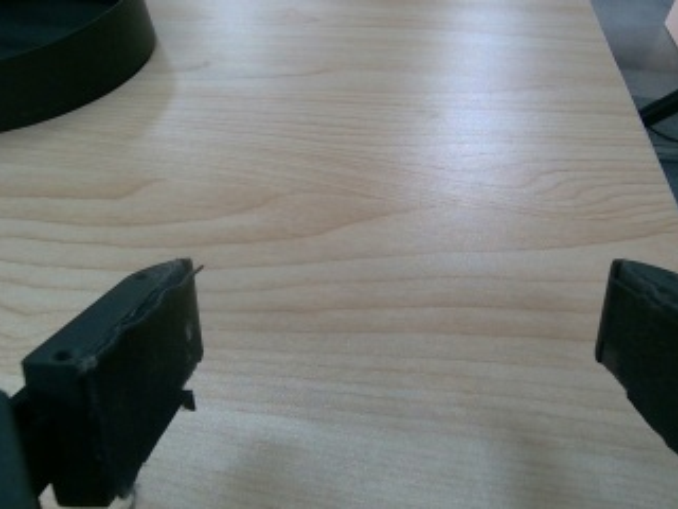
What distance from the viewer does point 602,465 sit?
10.8cm

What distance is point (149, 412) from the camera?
0.074 m

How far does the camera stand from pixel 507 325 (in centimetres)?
13.5

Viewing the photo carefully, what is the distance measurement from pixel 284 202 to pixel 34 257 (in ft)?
0.286

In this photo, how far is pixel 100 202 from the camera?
180 millimetres

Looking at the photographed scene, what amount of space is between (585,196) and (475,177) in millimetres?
42

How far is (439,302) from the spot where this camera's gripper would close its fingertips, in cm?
3.6

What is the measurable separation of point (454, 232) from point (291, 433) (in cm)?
8.7

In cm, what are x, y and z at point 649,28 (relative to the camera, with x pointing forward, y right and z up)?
(182.9, 128.6, 93.5)

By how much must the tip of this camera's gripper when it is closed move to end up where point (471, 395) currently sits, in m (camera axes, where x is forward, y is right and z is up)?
(0.010, 0.021, -0.031)

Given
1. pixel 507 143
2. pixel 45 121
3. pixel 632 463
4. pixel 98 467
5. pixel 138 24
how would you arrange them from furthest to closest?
pixel 138 24 > pixel 45 121 > pixel 507 143 > pixel 632 463 > pixel 98 467

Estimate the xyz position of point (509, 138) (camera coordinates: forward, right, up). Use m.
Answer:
(0.196, 0.074, 0.050)

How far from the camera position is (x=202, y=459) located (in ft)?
0.376

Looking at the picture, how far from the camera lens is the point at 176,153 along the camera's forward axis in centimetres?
19.9

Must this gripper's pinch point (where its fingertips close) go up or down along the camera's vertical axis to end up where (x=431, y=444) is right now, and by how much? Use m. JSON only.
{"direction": "down", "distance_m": 0.041}

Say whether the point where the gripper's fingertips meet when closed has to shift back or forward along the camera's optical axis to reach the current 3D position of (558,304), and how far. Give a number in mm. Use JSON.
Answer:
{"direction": "forward", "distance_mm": 27}

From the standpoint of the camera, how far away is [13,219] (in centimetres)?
17.5

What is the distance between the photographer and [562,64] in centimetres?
23.9

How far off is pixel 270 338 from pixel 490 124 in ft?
0.457

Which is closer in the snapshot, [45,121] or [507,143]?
[507,143]

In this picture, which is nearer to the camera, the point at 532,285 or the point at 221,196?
the point at 532,285

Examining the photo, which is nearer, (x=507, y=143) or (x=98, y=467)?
(x=98, y=467)

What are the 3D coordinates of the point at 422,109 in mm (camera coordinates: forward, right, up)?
(214, 40, 68)

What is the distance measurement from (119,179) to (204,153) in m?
0.035

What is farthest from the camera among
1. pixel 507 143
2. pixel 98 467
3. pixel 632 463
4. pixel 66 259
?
pixel 507 143

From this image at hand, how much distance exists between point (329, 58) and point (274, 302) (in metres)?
0.162

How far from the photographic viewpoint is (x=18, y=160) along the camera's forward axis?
0.200m
